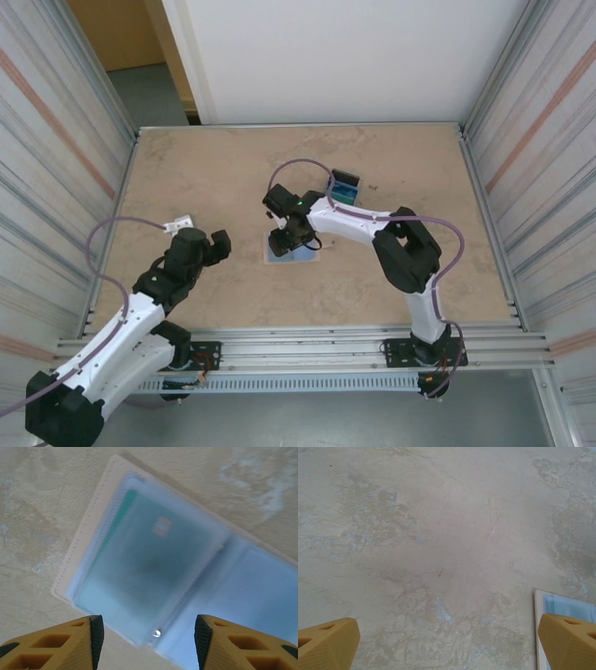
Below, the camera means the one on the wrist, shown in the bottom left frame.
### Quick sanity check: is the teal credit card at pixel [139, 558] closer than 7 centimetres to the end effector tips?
yes

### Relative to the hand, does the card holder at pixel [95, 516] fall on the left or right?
Easy: left.

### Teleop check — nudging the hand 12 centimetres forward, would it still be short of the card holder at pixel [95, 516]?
no

